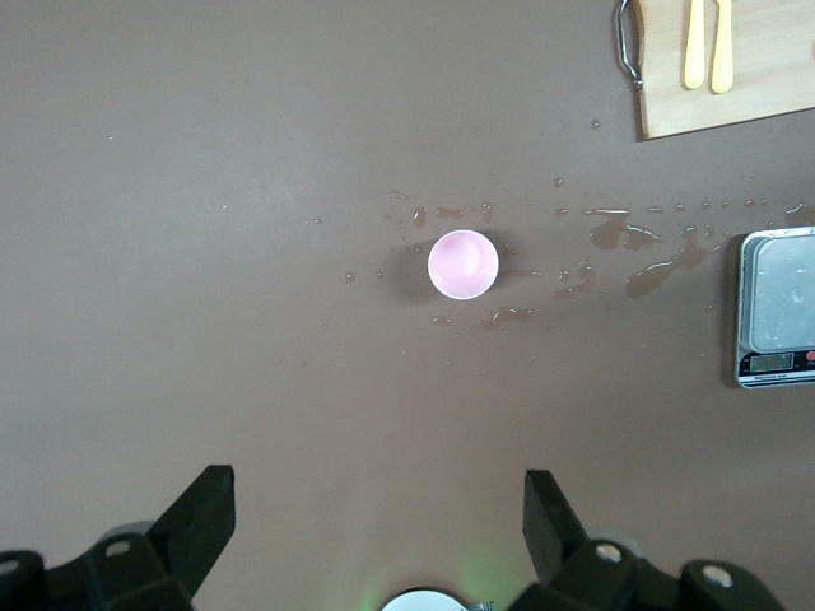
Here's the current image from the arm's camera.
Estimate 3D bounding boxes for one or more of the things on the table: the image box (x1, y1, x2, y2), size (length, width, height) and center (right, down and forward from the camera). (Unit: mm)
1. pink cup: [428, 230, 499, 300], [80, 73, 64], [64, -51, 594] mm

